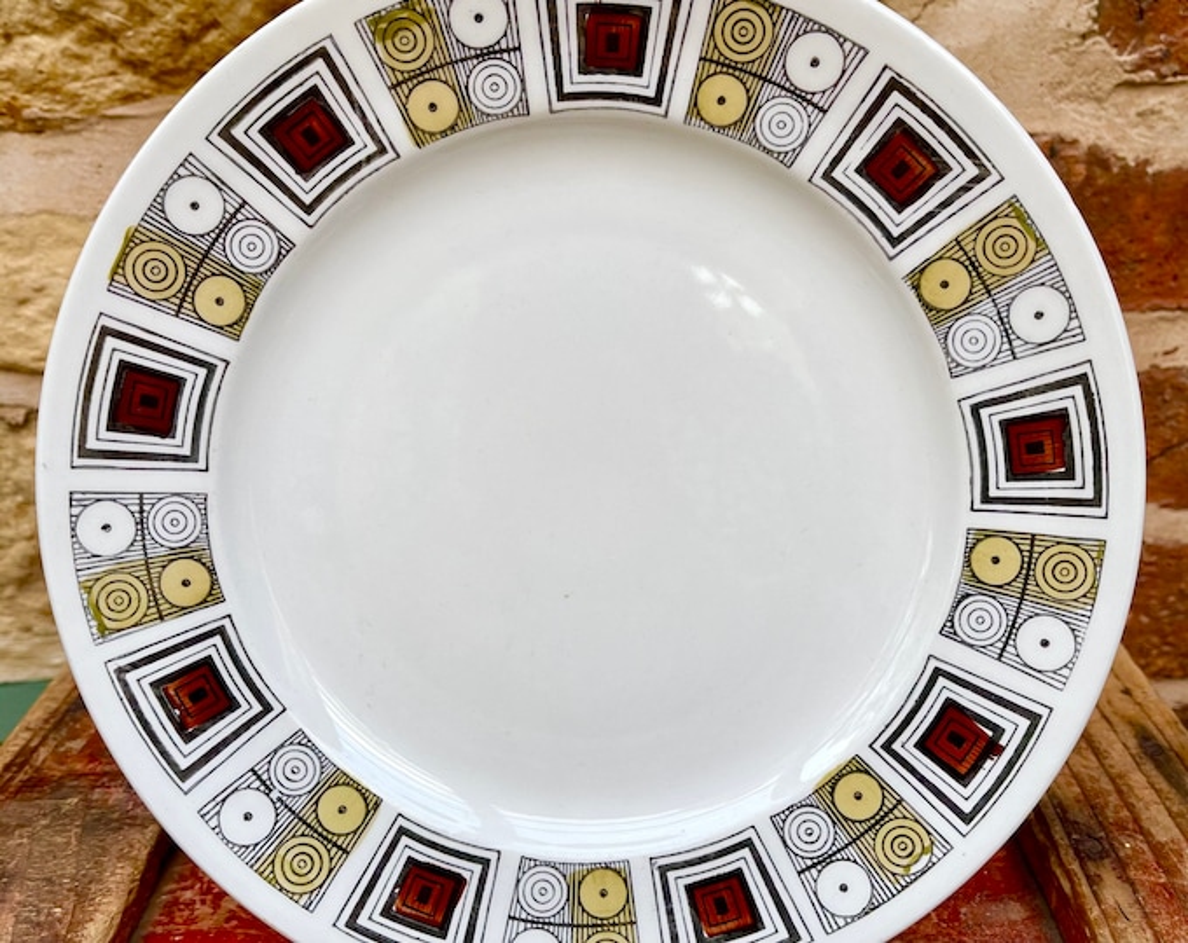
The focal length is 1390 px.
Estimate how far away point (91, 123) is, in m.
0.368
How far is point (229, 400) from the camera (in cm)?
30.8
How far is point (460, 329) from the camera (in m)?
0.311
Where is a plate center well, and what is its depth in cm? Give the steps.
Location: (591, 482)
Opposite edges: (219, 440), (958, 530)
Size in pixels = sqrt((958 - 219)^2 + (530 - 440)^2) = 744 px
Real size: about 16.8 cm
Depth = focal length * real size / size in pixels = 1390 * 16.8 / 744 = 31.4 cm
